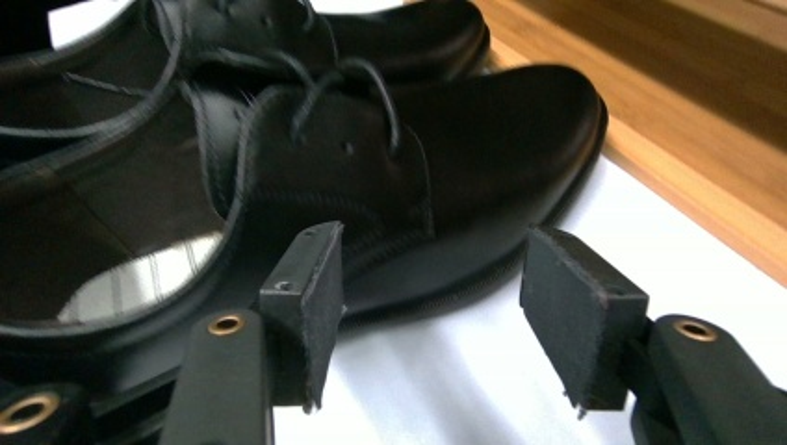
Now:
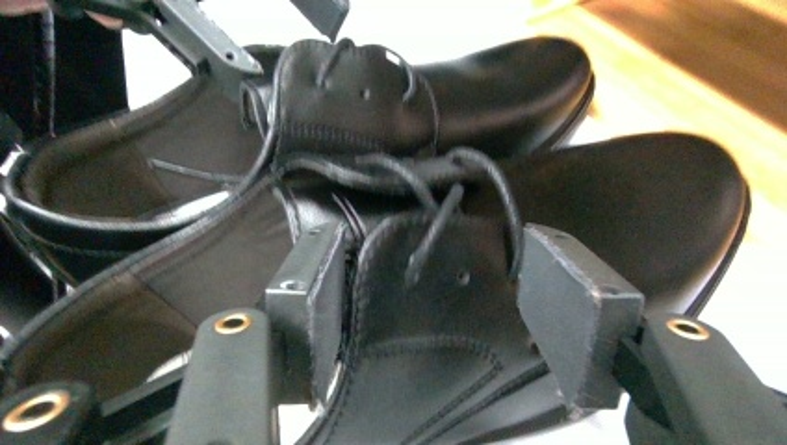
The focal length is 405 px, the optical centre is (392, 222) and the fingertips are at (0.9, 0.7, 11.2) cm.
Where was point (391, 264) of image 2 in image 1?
[277, 123]
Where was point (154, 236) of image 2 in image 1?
[73, 139]
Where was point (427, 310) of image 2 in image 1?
[315, 169]
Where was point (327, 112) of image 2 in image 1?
[231, 34]
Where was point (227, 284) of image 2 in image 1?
[148, 193]
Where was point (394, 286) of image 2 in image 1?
[281, 142]
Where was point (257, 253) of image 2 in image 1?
[176, 166]
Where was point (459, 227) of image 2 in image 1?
[339, 103]
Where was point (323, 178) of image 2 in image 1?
[220, 66]
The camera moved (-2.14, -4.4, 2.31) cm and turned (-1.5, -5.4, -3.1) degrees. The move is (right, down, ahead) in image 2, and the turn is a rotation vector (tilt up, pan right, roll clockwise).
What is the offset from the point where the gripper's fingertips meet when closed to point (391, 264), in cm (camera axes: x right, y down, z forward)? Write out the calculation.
Match in image 1: (277, 123)
Lens distortion: small
Without the rotation = (277, 123) rotated by (1.5, 5.4, 3.1) degrees = (322, 109)
Shift in y = 109 - 264 = -155 px
Pixels from centre = 109 - 222 = -113 px
Depth = (focal length * move down - pixels from centre * move ahead) / shift = (405 * (-4.4) - (-113) * 2.31) / (-155) = (-1782 - (-261.03)) / (-155) = -1520.97 / (-155) = 9.8 cm
Right of the camera = (x - centre x) * depth / focal length = (391 - 392) * 9.8 / 405 = 0.0 cm
Down from the camera = (y - centre y) * depth / focal length = (264 - 222) * 9.8 / 405 = 1.0 cm
Offset = (right, down, depth) - fingertips = (0.0, 1.0, 9.8) - (0.9, 0.7, 11.2) = (-0.9, 0.3, -1.4) cm
If I closed now, would that point be between the fingertips? yes
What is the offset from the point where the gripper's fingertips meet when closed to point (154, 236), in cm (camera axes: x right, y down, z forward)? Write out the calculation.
Match in image 1: (73, 139)
Lens distortion: small
Without the rotation = (73, 139) rotated by (1.5, 5.4, 3.1) degrees = (134, 118)
Shift in y = 118 - 236 = -118 px
Pixels from centre = 118 - 222 = -104 px
Depth = (focal length * move down - pixels from centre * move ahead) / shift = (405 * (-4.4) - (-104) * 2.31) / (-118) = (-1782 - (-240.24)) / (-118) = -1541.76 / (-118) = 13.1 cm
Right of the camera = (x - centre x) * depth / focal length = (154 - 392) * 13.1 / 405 = -7.7 cm
Down from the camera = (y - centre y) * depth / focal length = (236 - 222) * 13.1 / 405 = 0.5 cm
Offset = (right, down, depth) - fingertips = (-7.7, 0.5, 13.1) - (0.9, 0.7, 11.2) = (-8.6, -0.2, 1.9) cm
If I closed now, would that point be between the fingertips? no
